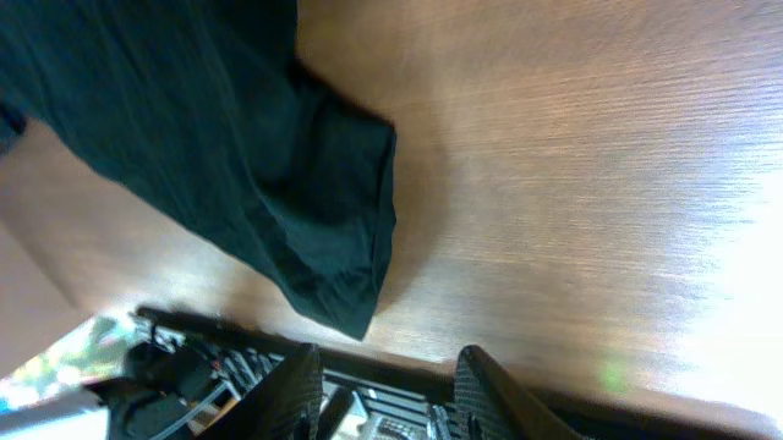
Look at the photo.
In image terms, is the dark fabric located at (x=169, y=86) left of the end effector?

yes

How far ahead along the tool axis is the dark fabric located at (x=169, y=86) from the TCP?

24.7 cm

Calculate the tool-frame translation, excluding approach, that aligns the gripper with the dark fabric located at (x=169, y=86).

left: 17.1 cm, up: 3.8 cm

